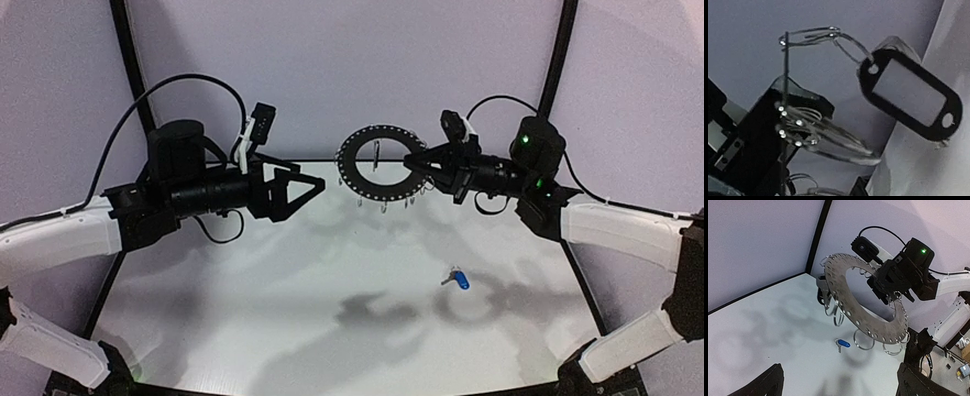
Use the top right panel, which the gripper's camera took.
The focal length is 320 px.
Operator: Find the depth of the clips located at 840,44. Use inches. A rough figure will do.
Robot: 30in.
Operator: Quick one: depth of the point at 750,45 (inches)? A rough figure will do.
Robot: 29in.
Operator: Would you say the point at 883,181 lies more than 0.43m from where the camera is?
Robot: Yes.
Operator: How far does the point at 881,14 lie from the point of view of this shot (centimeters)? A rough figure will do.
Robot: 78cm.
